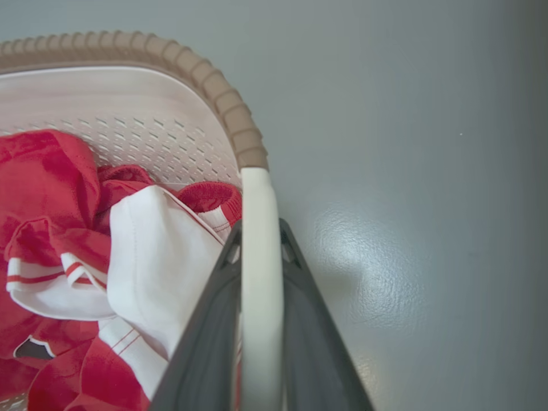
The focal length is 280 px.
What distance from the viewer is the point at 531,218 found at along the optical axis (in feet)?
0.696

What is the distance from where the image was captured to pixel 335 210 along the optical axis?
231mm

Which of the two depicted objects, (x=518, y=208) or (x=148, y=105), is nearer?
(x=148, y=105)

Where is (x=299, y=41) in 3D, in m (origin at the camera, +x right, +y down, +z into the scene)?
(0.024, -0.158, 0.270)

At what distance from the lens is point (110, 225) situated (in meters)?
0.160

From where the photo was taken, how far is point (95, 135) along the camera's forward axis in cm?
16.5

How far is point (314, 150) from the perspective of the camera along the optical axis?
0.801ft

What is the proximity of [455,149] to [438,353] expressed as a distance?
0.498ft

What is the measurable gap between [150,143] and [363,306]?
0.622 feet

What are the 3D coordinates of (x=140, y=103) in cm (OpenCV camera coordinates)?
(-6.9, -5.3, 13.8)

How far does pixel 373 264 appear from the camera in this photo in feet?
0.723

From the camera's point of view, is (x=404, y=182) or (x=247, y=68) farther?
(x=247, y=68)

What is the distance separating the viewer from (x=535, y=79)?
23.5cm

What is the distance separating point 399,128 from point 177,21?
0.256 metres

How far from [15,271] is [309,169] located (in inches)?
8.15

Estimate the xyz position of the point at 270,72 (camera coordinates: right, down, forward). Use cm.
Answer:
(-0.4, -12.6, 26.7)

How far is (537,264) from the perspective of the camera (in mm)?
205

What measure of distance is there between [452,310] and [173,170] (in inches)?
8.74

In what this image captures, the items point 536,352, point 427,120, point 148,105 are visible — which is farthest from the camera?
point 427,120

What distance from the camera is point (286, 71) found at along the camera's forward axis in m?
0.265

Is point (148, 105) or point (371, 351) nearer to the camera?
point (148, 105)

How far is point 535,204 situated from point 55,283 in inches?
12.69

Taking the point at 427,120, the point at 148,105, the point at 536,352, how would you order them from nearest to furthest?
the point at 148,105 < the point at 536,352 < the point at 427,120
